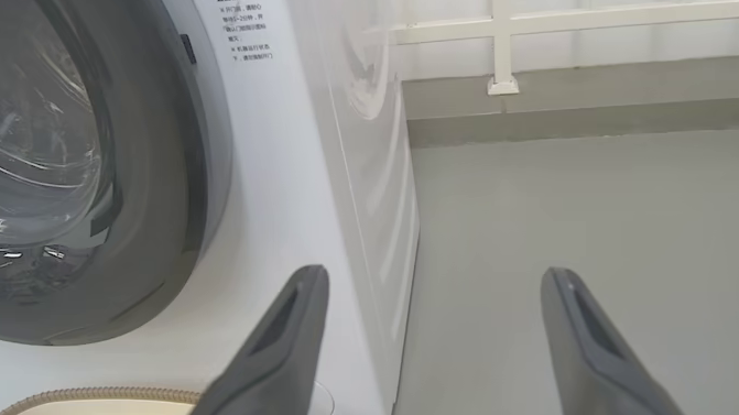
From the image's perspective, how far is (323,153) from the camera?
41.3cm

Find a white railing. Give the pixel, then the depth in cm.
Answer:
[706, 2], 102.5 cm

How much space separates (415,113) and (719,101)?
1.979 feet

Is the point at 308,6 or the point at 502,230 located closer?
the point at 308,6

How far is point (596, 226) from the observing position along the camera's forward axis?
32.78 inches

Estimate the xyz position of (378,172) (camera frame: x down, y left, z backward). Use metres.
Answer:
(-0.038, -0.010, -0.586)

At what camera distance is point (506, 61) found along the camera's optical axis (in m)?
1.12

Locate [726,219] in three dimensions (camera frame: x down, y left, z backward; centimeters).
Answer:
(1.9, -54.7, -78.4)

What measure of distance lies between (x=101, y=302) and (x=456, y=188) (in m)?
0.65

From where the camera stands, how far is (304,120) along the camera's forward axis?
1.306ft

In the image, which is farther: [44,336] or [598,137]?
[598,137]

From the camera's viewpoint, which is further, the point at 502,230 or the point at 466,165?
the point at 466,165

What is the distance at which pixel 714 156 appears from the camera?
3.050 feet

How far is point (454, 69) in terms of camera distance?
1250mm

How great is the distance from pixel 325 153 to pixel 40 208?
0.27 metres

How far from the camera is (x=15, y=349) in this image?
1.952 ft

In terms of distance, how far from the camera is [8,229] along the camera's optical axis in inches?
19.66

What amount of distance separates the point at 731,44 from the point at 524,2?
49.9cm
